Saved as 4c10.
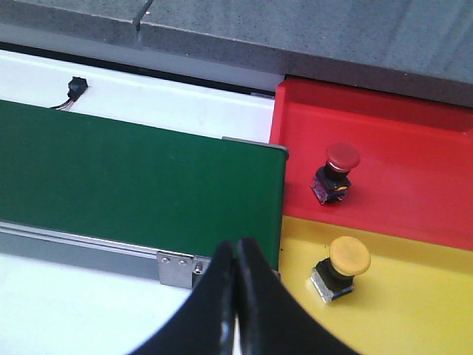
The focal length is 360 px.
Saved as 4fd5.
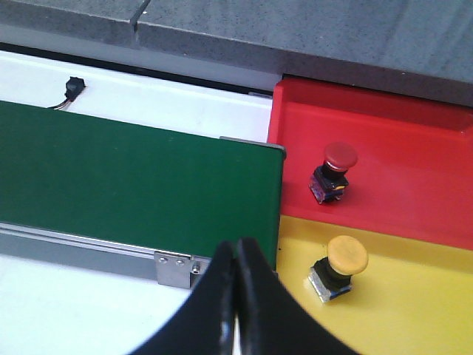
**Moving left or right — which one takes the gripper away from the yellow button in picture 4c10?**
Left.

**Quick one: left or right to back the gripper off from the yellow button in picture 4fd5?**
Left.

